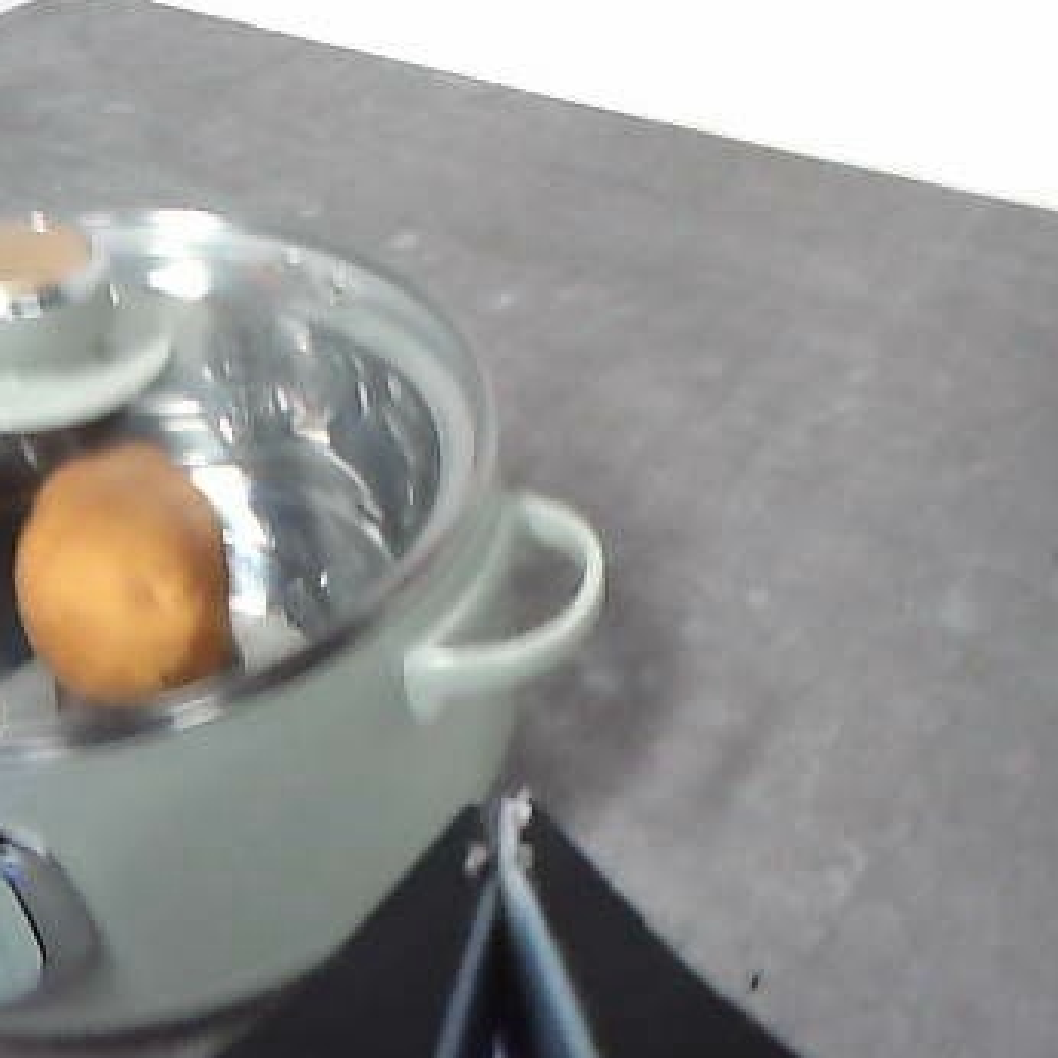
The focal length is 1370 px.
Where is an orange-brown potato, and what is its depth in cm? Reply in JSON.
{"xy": [120, 554], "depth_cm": 39.7}
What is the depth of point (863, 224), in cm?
74.7
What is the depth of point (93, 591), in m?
0.394
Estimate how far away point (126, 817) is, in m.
0.319
